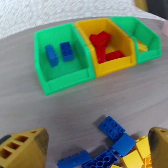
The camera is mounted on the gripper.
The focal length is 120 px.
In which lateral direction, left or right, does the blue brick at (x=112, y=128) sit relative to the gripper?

right

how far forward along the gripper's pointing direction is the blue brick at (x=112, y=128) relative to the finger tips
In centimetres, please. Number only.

9

